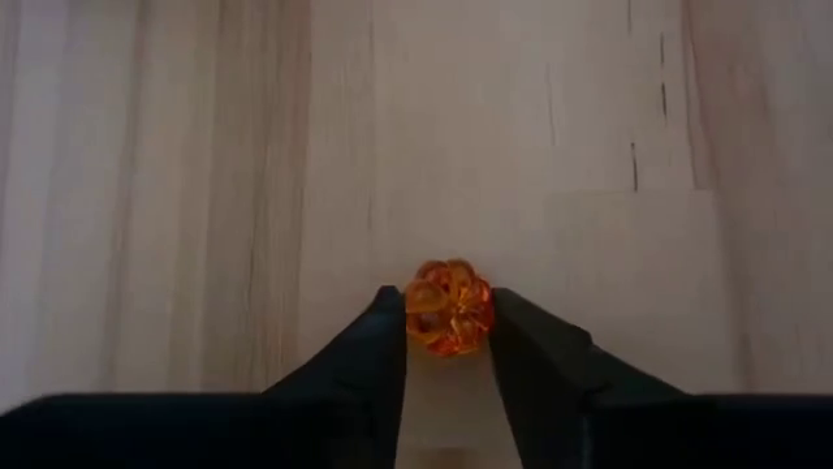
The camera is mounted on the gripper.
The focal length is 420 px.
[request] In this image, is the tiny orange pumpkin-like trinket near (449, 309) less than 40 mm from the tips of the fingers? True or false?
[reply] true
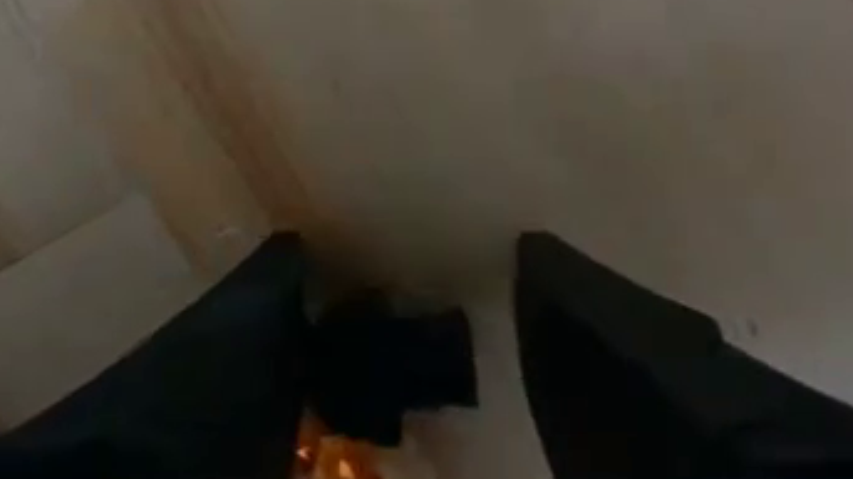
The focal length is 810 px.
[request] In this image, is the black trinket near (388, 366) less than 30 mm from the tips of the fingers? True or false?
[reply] true
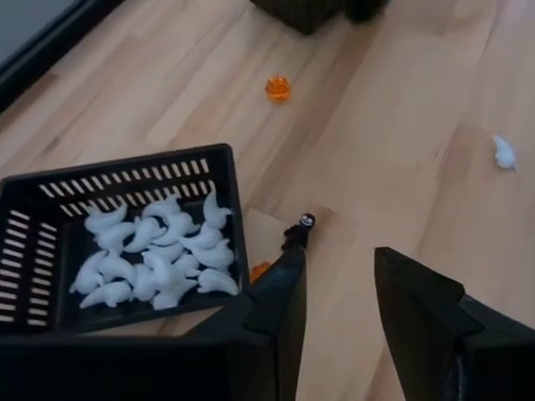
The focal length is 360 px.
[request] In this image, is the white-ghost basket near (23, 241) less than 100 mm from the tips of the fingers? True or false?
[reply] false
